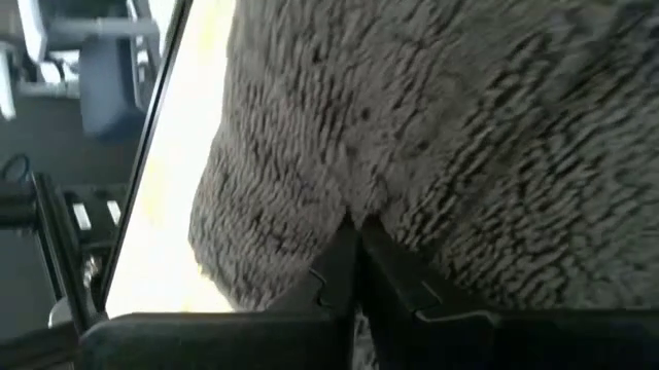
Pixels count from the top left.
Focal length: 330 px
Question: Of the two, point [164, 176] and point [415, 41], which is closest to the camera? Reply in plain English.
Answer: In the comparison between point [164, 176] and point [415, 41], the closer to the camera is point [415, 41].

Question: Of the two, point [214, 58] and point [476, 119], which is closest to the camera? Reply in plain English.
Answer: In the comparison between point [214, 58] and point [476, 119], the closer to the camera is point [476, 119].

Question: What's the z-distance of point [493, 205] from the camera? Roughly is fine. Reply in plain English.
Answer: The scene depth at point [493, 205] is 3 in.

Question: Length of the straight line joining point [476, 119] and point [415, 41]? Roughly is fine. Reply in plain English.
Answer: A string stretched from point [476, 119] to point [415, 41] would measure 1 in.

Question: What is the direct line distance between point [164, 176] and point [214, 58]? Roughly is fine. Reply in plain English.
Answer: The real-world distance between point [164, 176] and point [214, 58] is approximately 4 in.

